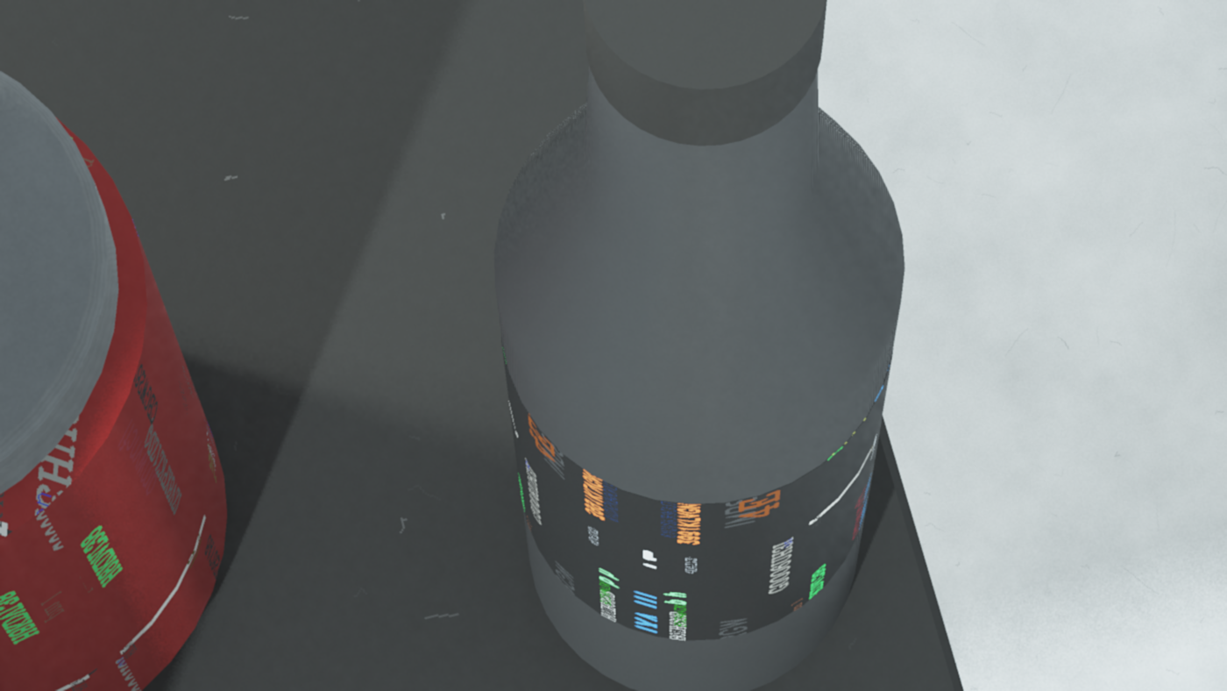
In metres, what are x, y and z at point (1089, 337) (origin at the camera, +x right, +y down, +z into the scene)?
(0.205, -0.004, 1.531)

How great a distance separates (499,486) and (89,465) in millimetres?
129

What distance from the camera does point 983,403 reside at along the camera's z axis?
1521mm

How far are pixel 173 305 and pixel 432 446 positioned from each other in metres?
0.057

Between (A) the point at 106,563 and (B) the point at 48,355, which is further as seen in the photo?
(A) the point at 106,563

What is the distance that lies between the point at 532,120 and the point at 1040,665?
2.767ft

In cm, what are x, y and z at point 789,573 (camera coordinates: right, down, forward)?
(2.9, 3.7, 57.9)

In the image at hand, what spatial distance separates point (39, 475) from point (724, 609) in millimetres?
118

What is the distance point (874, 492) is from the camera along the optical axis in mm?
652

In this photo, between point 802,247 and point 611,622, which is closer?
point 802,247

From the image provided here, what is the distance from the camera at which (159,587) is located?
1.989ft

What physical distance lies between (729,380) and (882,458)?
16.1 cm

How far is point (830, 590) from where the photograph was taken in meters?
0.614

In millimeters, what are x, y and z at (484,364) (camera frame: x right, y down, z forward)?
(-24, 4, 662)

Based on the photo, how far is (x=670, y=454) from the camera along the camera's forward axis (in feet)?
1.676

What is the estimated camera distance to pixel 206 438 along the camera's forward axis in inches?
24.48

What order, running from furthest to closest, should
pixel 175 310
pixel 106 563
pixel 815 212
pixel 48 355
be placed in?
pixel 175 310, pixel 106 563, pixel 48 355, pixel 815 212

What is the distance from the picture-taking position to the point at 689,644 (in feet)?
1.982

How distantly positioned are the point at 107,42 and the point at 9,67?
1.9cm

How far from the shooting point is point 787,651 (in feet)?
2.058

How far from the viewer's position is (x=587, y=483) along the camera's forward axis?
0.538 metres

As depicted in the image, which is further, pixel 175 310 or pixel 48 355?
pixel 175 310

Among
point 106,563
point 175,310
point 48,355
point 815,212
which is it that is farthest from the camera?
point 175,310
